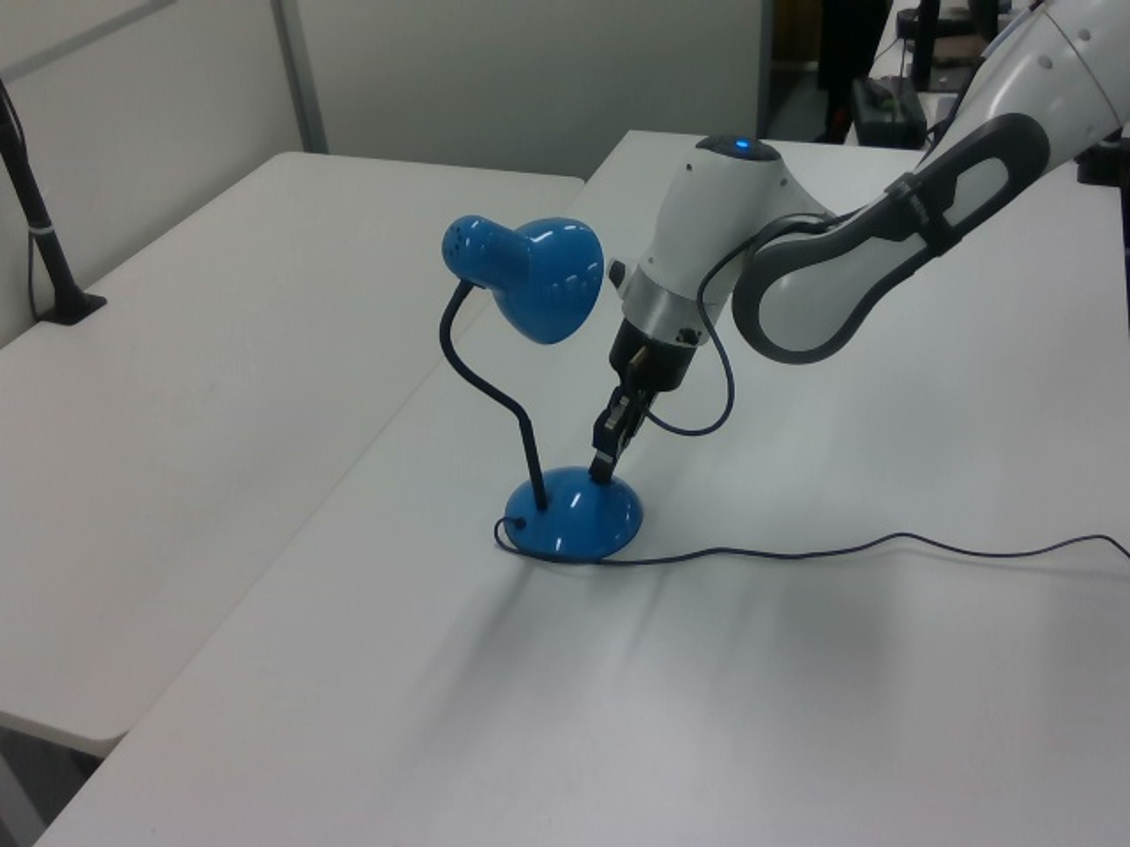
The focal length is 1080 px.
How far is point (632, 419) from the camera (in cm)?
102.9
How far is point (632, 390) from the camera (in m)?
0.989
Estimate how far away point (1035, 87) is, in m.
0.787
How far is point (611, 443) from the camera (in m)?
1.001
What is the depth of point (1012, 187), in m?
0.792
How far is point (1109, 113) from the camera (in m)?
0.795
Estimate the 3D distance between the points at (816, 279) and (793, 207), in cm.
11.1
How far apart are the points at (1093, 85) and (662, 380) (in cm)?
41.2
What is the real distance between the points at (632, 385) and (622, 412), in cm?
2.7
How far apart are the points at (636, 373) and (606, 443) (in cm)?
7.5
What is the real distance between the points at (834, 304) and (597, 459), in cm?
32.0
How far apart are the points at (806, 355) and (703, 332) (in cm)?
13.0
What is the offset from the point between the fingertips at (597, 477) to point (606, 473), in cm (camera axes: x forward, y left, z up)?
-1.4, -0.8, 0.4
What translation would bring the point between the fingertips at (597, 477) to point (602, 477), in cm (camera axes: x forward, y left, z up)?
-1.7, -0.5, 0.1
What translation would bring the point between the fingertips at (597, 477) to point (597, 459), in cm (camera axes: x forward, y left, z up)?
-2.4, 0.1, 1.9
